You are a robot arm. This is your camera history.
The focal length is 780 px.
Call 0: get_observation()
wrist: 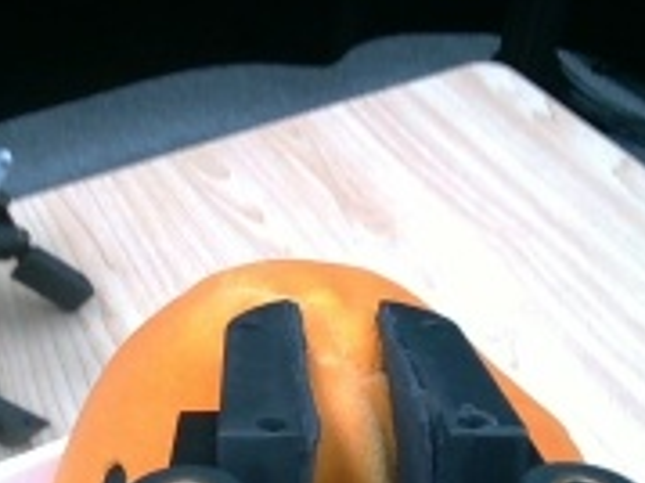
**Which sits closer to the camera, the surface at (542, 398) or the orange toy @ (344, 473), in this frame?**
the orange toy @ (344, 473)

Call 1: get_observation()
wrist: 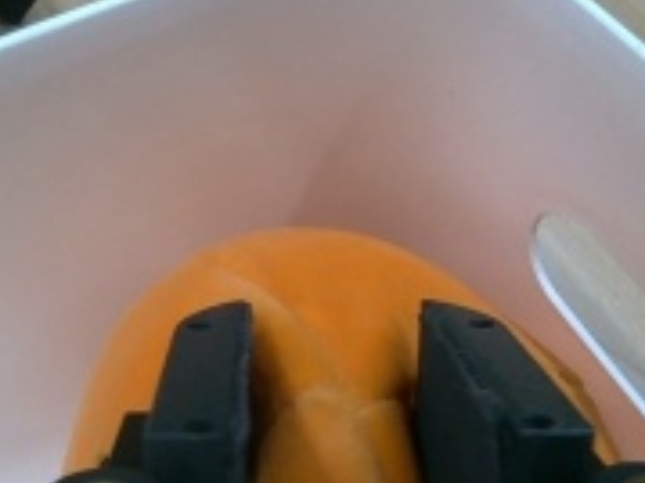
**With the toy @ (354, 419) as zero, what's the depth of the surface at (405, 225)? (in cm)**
8.8 cm

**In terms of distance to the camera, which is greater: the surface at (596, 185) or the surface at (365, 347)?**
the surface at (596, 185)

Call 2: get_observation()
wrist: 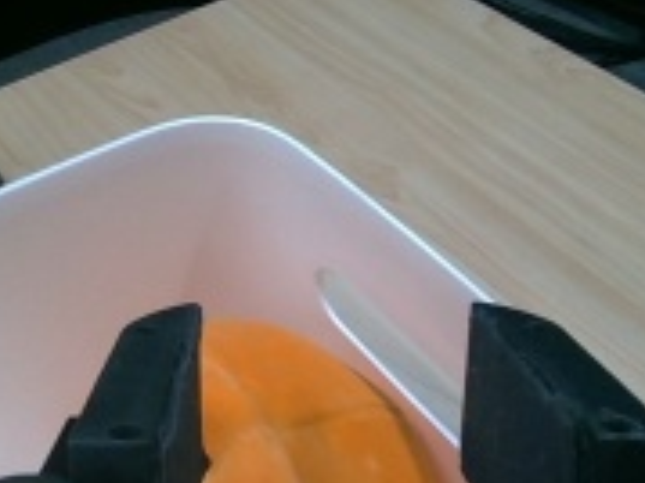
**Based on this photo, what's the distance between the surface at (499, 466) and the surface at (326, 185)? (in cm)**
14.6 cm

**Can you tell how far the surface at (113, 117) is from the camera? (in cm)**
49.6 cm

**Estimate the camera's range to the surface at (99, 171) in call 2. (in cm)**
23.7 cm

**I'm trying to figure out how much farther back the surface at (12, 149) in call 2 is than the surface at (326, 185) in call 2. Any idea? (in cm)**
24.7 cm

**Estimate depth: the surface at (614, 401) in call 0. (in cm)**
38.3 cm

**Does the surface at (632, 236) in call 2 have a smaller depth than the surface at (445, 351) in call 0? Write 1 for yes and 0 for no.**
0

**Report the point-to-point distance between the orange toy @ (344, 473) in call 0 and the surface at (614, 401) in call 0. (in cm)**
33.0 cm

